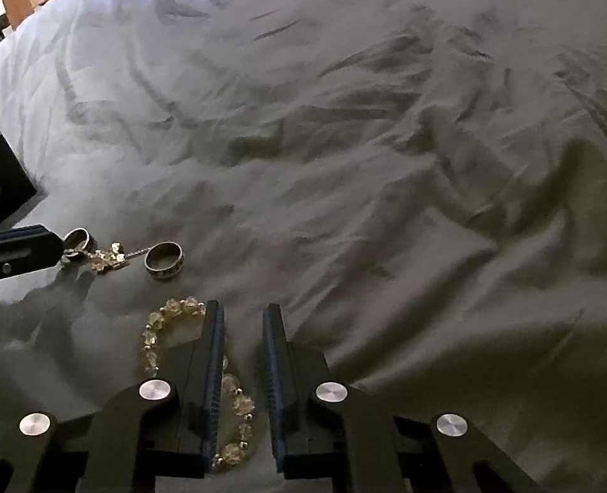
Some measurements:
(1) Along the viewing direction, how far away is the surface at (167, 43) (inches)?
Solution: Around 12.5 in
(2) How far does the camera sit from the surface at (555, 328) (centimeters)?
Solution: Around 11.2 cm
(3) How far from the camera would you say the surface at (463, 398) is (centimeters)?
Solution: Around 11.8 cm
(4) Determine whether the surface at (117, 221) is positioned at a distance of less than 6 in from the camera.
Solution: No
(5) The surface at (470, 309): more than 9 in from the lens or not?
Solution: No
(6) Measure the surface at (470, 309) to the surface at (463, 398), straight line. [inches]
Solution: Around 1.3 in
